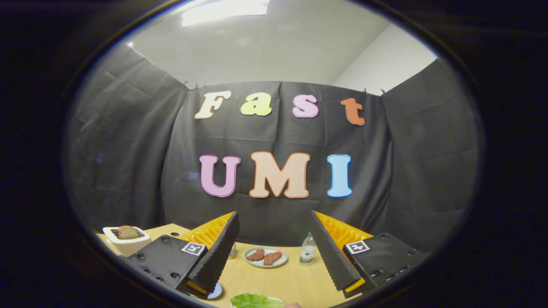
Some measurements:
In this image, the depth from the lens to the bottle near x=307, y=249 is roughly 43.7 centimetres.
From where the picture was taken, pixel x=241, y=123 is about 86.5 centimetres away.
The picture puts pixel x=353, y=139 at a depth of 82.4 centimetres.
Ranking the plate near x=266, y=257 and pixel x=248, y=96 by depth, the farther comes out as pixel x=248, y=96.
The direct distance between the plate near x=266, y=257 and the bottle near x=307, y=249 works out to 22.0 centimetres.
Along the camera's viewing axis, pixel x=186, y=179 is 80.7 centimetres out.
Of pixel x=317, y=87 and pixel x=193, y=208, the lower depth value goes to pixel x=193, y=208.
